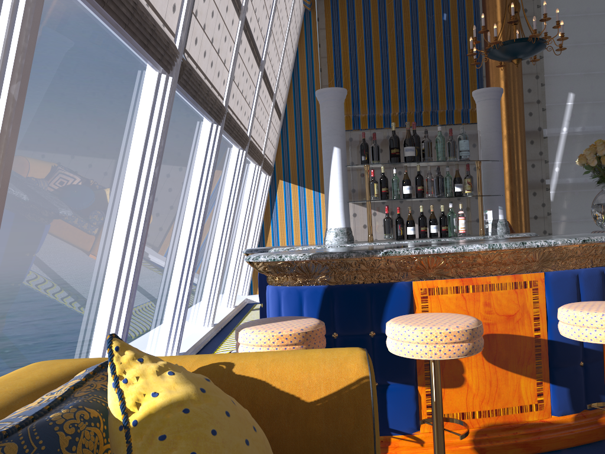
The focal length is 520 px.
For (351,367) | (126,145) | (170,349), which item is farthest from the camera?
(126,145)

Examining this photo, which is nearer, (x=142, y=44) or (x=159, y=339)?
(x=142, y=44)

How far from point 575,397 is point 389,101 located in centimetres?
706

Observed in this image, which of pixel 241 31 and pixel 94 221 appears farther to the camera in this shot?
pixel 94 221

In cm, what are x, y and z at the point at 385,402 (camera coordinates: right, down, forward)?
(35, 83, 255)

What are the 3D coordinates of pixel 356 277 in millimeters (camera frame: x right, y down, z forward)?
(209, 219, 2554)

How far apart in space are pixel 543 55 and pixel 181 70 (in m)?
7.92

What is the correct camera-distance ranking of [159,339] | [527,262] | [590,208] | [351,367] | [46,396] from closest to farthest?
1. [46,396]
2. [351,367]
3. [527,262]
4. [159,339]
5. [590,208]

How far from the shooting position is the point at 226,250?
20.4 ft

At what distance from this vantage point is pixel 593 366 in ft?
8.99

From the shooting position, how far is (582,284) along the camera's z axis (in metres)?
2.72

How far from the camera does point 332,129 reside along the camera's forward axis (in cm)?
380

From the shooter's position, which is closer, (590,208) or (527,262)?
(527,262)

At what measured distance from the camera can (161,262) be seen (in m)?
23.3

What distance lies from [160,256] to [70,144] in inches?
232

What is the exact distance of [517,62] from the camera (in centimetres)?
596

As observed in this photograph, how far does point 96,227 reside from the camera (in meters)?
21.6

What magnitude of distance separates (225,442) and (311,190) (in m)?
8.37

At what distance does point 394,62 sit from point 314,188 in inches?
101

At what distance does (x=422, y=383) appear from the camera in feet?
8.43

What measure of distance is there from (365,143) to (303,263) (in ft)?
5.16

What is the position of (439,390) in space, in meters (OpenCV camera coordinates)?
(0.51, 0.64, 2.14)

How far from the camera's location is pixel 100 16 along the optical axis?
7.68 ft
